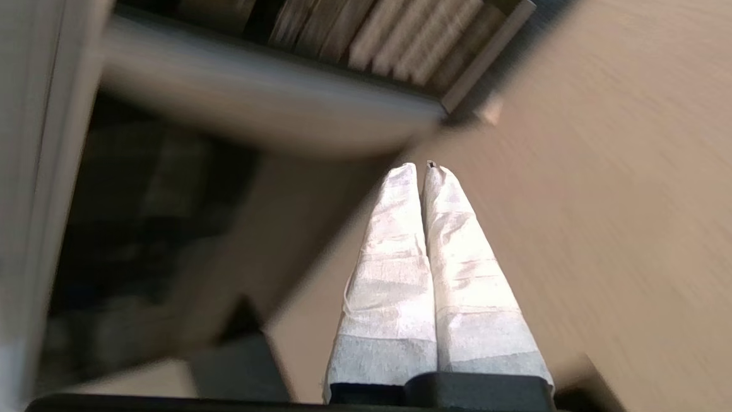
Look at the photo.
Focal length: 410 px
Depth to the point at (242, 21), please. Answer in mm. That's 179 mm.
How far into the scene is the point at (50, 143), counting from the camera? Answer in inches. 7.6 in or so.
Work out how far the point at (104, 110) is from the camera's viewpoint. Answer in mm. I'd say 181 mm.
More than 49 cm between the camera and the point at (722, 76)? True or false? false
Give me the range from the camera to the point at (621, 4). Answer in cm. I'd say 27.3 cm.
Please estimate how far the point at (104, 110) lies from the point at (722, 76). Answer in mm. It comes to 344 mm.
